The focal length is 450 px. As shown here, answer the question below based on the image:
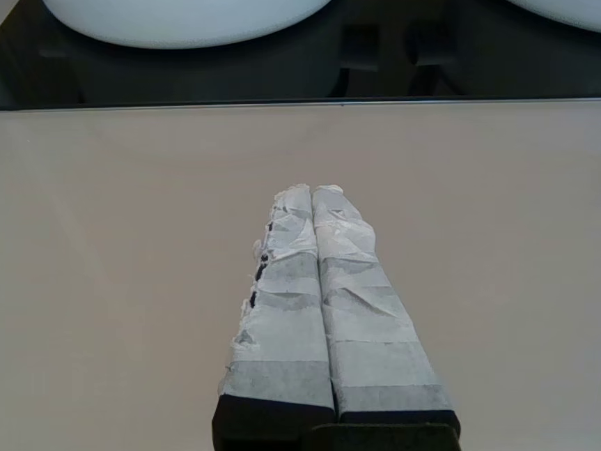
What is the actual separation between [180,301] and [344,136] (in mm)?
151

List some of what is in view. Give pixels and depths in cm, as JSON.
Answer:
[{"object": "counter", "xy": [35, 286], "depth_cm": 23.0}]

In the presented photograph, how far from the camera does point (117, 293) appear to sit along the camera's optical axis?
22.7 cm

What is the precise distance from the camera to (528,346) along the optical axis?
0.212 meters

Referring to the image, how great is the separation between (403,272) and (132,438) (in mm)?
149

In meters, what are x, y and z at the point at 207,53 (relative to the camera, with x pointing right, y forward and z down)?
(-0.074, 0.354, -0.136)

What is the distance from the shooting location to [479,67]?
339 millimetres

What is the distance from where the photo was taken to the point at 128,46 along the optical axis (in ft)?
1.184

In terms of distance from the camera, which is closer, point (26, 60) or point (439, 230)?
point (439, 230)

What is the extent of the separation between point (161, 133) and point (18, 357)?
0.534 ft

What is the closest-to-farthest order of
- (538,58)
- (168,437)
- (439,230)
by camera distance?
(168,437) → (439,230) → (538,58)

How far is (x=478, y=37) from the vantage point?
0.364m

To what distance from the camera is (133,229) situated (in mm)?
253

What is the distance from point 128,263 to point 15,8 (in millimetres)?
333

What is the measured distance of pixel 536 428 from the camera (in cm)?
19.0

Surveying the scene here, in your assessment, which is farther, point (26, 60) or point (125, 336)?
point (26, 60)

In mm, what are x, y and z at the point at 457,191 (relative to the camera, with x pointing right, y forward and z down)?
(91, 270, -20)

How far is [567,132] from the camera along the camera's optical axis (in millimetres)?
300
